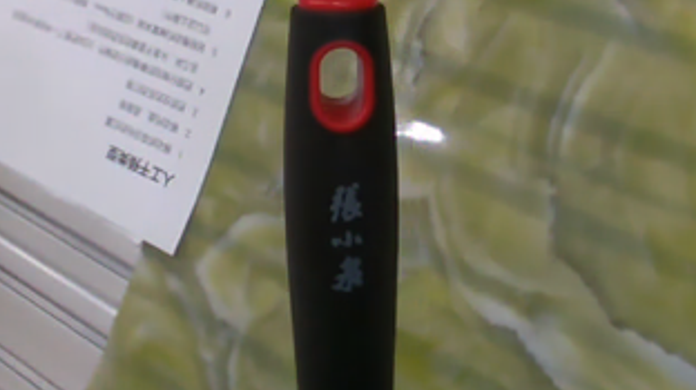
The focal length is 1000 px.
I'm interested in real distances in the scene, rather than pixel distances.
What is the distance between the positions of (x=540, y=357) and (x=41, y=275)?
0.295 meters

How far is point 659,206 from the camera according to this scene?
15.55 inches

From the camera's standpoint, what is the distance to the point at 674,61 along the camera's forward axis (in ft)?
1.296

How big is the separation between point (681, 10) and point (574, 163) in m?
0.074

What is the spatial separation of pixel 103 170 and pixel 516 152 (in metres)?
0.239

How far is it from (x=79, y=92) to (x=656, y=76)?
0.320 m

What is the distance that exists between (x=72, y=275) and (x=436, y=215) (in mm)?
223

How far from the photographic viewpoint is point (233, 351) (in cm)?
49.8

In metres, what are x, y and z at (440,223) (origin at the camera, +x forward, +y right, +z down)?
(0.444, 0.041, 0.013)

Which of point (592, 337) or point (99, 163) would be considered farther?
point (99, 163)

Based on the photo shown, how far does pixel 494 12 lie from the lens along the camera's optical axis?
1.434 ft

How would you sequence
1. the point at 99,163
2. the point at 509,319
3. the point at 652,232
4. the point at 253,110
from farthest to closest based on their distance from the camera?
the point at 99,163
the point at 253,110
the point at 509,319
the point at 652,232

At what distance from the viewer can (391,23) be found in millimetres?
464

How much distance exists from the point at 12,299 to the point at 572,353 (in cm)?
32.9

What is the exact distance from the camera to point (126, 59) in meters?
0.548

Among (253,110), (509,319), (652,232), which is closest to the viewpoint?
(652,232)

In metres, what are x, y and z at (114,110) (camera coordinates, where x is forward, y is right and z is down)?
(0.550, -0.127, -0.046)

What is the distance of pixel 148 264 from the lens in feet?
1.741

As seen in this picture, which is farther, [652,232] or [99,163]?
[99,163]

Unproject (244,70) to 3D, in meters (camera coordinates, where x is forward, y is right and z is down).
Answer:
(0.506, -0.052, -0.063)

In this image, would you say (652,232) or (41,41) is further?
(41,41)

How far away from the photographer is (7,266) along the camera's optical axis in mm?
585

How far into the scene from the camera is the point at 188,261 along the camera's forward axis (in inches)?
20.34
